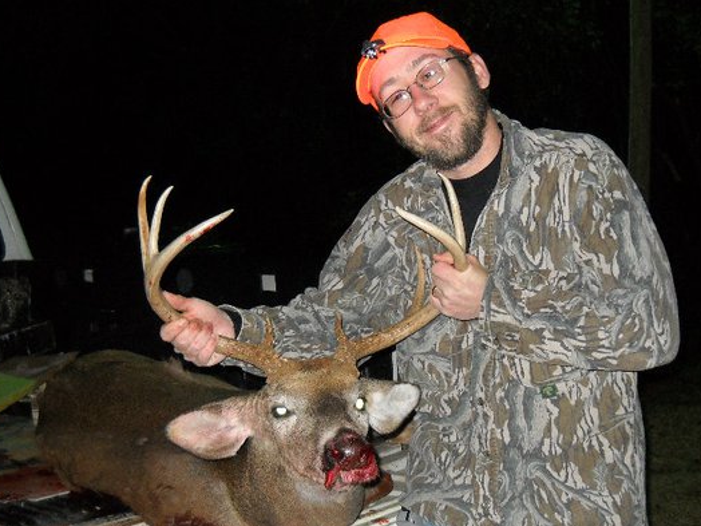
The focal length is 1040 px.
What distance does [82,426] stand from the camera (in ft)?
14.3

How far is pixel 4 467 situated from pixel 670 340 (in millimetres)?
2925

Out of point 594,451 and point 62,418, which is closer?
point 594,451

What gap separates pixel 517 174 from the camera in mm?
2729

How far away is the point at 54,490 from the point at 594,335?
2390mm

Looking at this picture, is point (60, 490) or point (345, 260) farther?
point (60, 490)

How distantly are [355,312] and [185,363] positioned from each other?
212 cm

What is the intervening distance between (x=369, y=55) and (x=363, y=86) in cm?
12

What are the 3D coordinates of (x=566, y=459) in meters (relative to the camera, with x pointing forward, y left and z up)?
(2.60, -0.54, -0.49)

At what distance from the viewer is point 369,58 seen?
304cm

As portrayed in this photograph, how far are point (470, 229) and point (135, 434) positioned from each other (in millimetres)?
1895

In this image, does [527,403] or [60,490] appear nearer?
[527,403]

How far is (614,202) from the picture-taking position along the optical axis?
8.53 ft

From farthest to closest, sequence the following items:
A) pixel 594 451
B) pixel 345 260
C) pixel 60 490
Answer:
pixel 60 490 > pixel 345 260 > pixel 594 451

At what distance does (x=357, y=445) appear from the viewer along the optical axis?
3257 millimetres

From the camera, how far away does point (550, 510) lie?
8.52 feet

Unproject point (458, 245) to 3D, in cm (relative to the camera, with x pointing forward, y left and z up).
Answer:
(271, -28, 5)

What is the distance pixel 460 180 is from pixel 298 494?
1.25 meters

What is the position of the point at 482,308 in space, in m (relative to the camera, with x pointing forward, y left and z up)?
(2.63, -0.33, -0.12)

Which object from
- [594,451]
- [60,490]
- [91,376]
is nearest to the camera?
[594,451]

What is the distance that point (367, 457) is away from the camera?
321 cm

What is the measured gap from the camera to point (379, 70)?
303cm

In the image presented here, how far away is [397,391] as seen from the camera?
3.41 m
